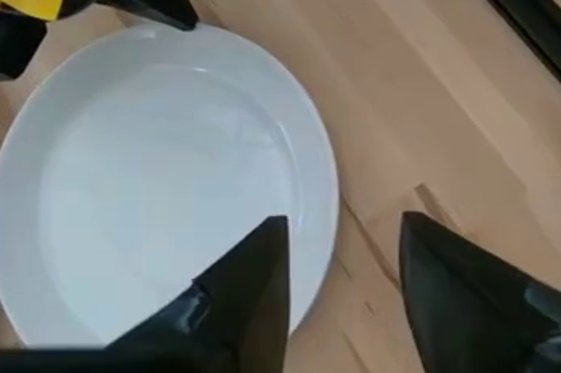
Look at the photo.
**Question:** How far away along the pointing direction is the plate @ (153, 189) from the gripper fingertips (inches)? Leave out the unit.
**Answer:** 8.5

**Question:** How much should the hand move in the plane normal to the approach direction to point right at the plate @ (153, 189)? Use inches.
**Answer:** left by 4.1, down by 3.3

